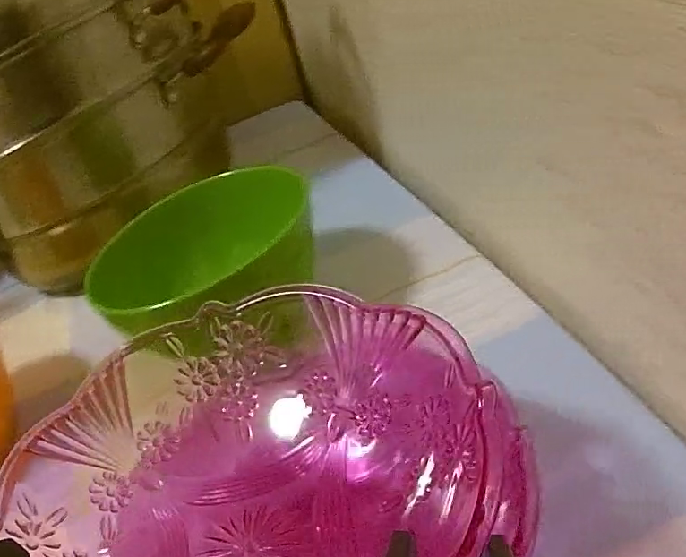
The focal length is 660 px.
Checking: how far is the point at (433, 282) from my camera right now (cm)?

Roughly 42.0 centimetres from the viewpoint.

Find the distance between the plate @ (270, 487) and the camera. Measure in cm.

20.6 centimetres or so.

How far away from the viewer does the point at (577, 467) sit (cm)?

Roughly 27.4 centimetres.

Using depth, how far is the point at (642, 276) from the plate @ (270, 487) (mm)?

Around 177 millimetres.

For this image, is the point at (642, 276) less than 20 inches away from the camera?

yes

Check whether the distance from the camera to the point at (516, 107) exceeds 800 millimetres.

no

